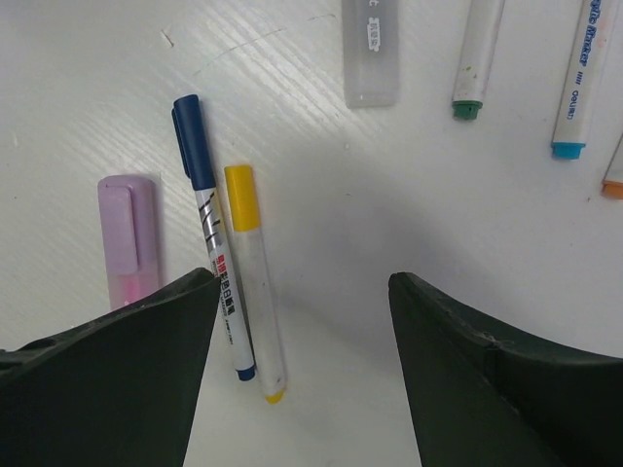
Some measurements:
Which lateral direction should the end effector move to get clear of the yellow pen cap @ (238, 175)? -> Right
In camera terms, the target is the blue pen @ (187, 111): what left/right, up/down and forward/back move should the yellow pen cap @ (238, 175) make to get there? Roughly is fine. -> Left 2 cm, then up 3 cm, then back 1 cm
